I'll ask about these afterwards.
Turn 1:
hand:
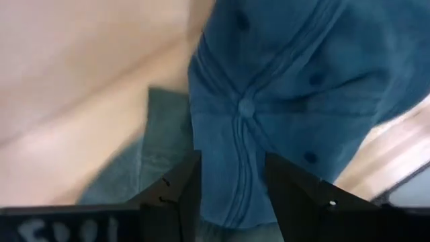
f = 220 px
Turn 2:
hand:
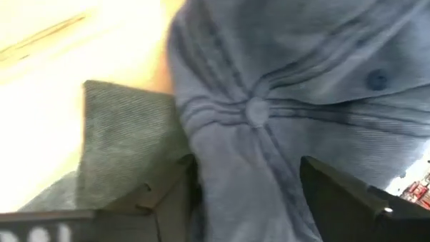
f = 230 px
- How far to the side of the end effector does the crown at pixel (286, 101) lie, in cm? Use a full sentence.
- The TCP must translate sideways to align with the crown at pixel (286, 101), by 1.6cm to the right.
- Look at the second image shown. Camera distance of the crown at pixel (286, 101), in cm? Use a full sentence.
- The camera's distance to the crown at pixel (286, 101) comes out to 10.9cm.
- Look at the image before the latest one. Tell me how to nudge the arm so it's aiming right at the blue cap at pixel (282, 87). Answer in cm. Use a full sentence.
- Before approaching the blue cap at pixel (282, 87), the arm must first move 3.6cm to the right and 2.7cm up.
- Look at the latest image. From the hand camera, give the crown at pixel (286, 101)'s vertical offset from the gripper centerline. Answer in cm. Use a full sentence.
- On the wrist cam picture, the crown at pixel (286, 101) is away from where the fingers aim, vertically, by 2.8cm up.
